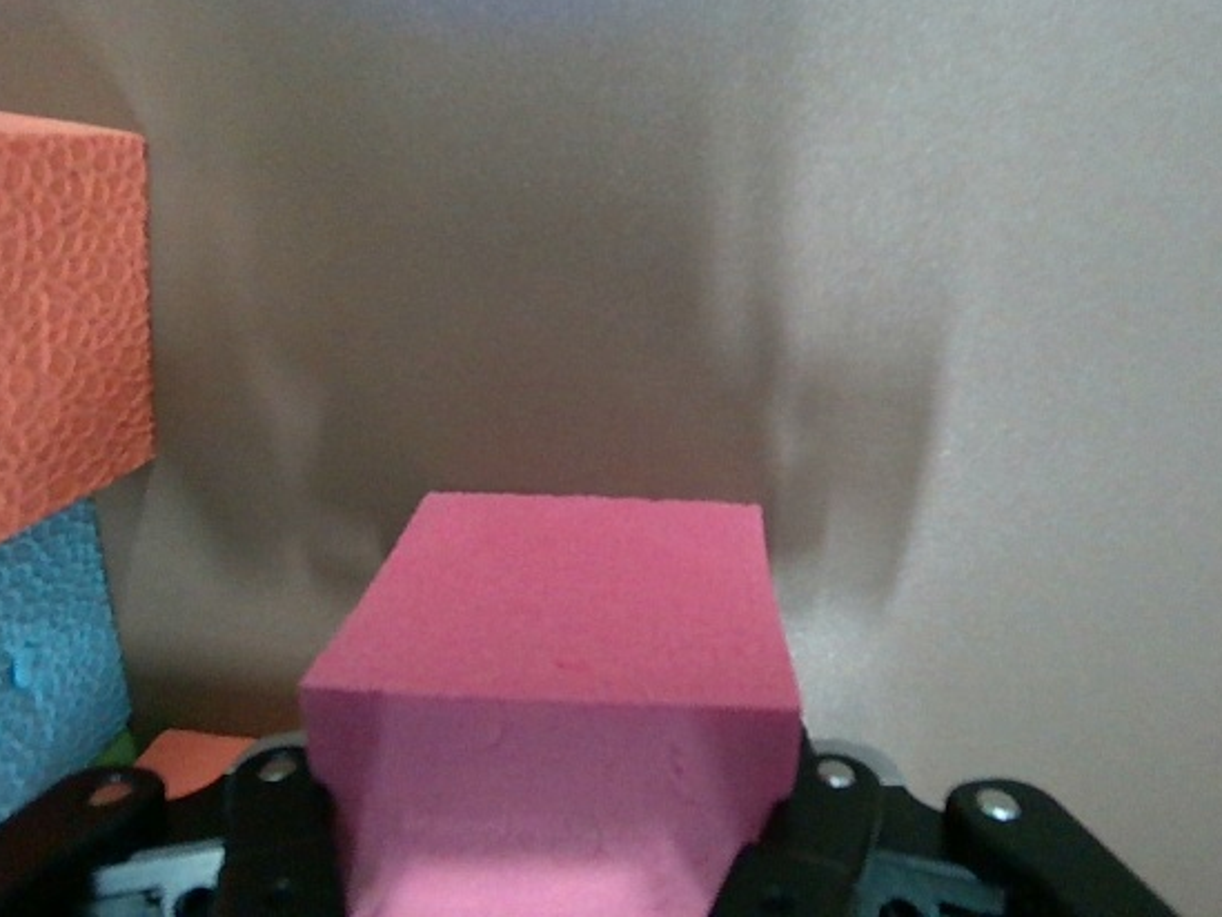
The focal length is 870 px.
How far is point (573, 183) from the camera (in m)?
0.140
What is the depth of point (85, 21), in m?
0.140
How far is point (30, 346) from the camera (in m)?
0.126
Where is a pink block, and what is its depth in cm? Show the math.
Pixel: (553, 699)
Endpoints: (303, 705), (797, 705)
Apparent size = 797 - 303 = 494 px
Physical size ≈ 5.7 cm
Depth = focal length × physical size / apparent size = 870 × 5.7 / 494 = 10.0 cm
